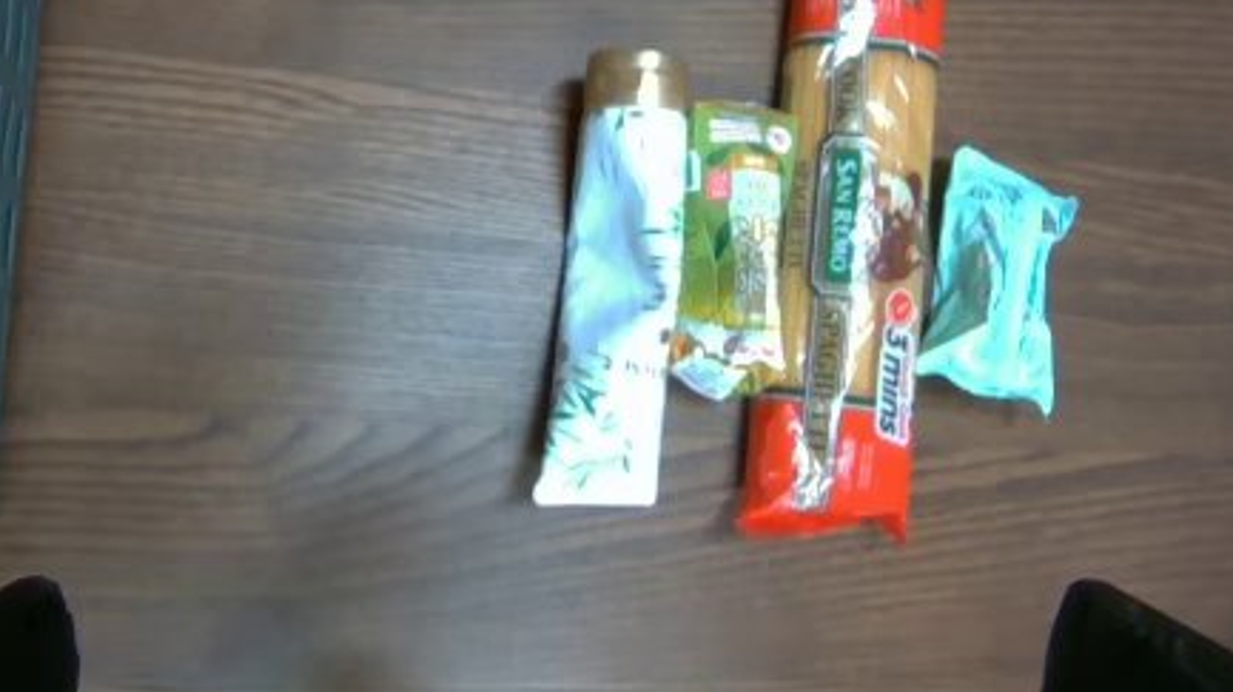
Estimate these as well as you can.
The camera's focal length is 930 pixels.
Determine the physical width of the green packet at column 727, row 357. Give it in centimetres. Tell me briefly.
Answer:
Somewhere near 4.3 centimetres.
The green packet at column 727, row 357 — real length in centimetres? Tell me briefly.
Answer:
Roughly 13.9 centimetres at its longest.
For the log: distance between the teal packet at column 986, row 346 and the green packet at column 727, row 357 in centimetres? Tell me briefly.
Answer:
14.4 centimetres or so.
